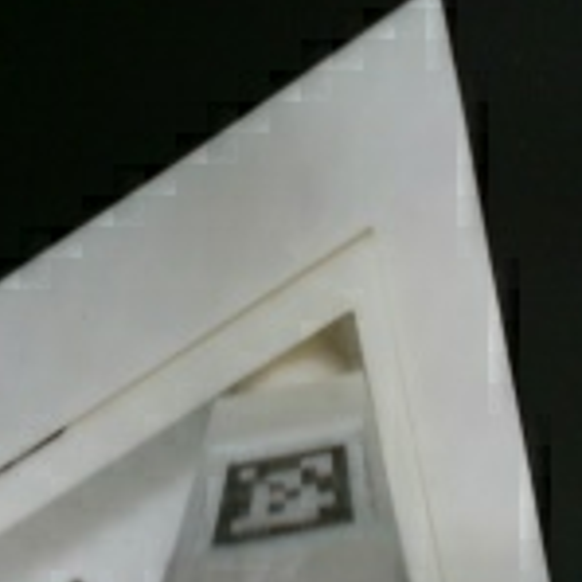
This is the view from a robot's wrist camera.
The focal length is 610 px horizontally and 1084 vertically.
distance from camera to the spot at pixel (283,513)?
8.4 cm
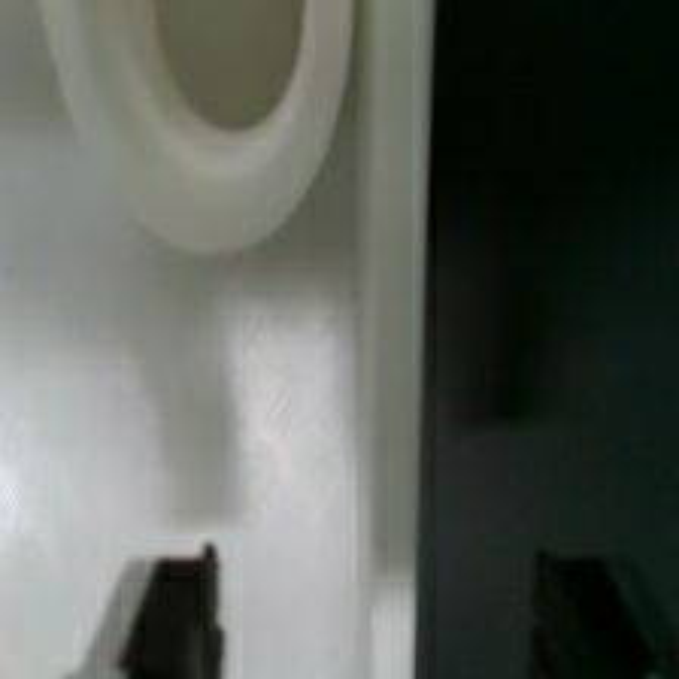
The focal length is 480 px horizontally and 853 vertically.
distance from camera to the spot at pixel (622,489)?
10.6 cm
